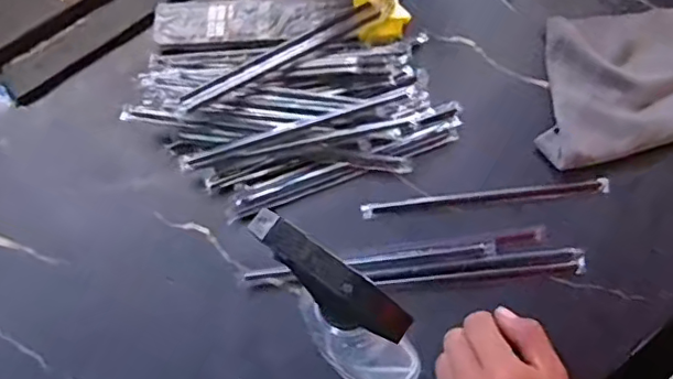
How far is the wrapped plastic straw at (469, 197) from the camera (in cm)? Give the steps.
Endpoints: (361, 211), (608, 184)
Real size ≈ 21.5 cm
Size in pixels = √((608 - 361)² + (211 - 184)²) = 248 px
Focal length ≈ 610 px
Distance = focal length · real size / size in pixels = 610 · 21.5 / 248 = 52.9 cm
